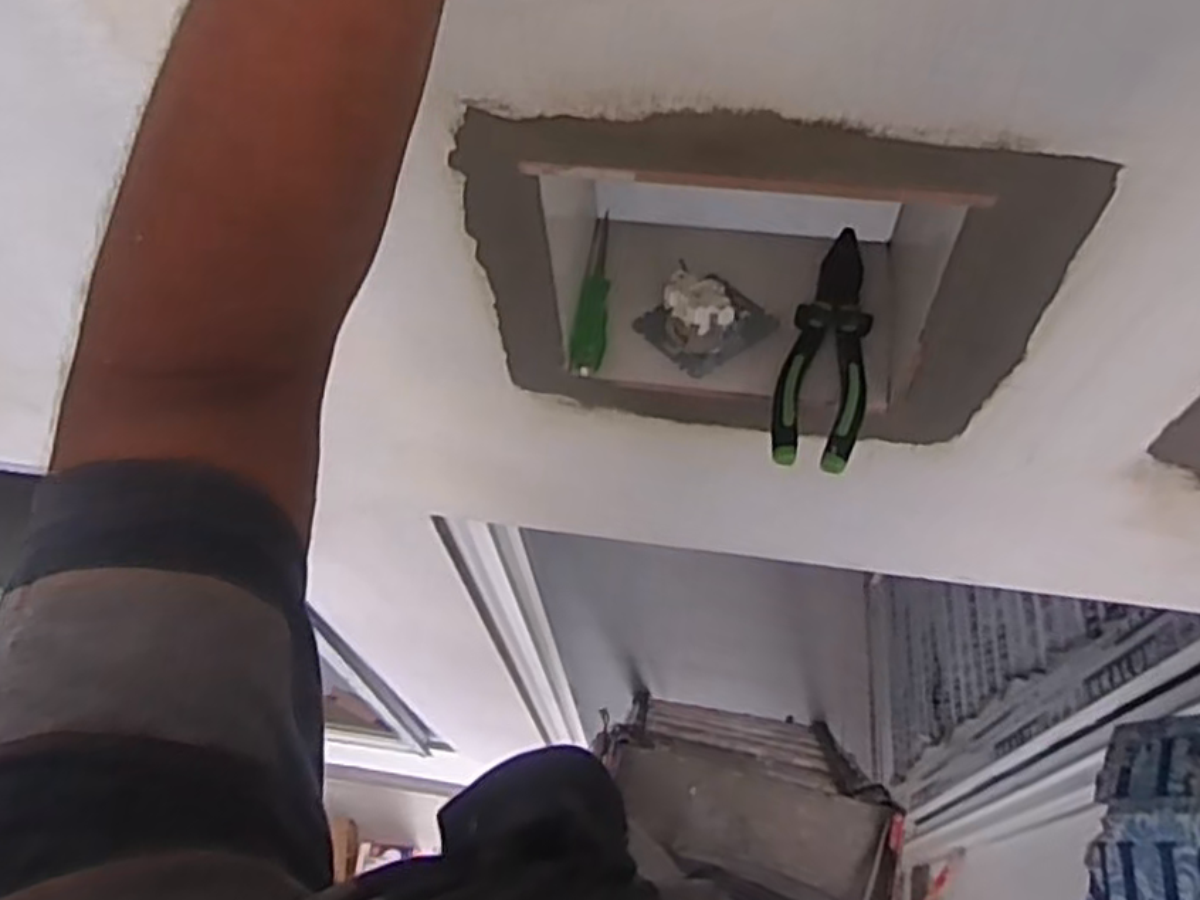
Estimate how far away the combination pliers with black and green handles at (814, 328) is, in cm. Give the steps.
Edge pixels: (857, 241), (820, 465)
Physical size ~ 14.1 cm
Apparent size = sqrt((857 - 820)**2 + (465 - 241)**2) = 227 px
Focal length ~ 920 px
Depth = focal length * physical size / apparent size = 920 * 14.1 / 227 = 57.1 cm
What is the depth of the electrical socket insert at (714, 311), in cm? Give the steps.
Edge pixels: (678, 261), (772, 334)
Physical size ~ 7.5 cm
Apparent size = sqrt((772 - 678)**2 + (334 - 261)**2) = 119 px
Depth = focal length * physical size / apparent size = 920 * 7.5 / 119 = 58.0 cm
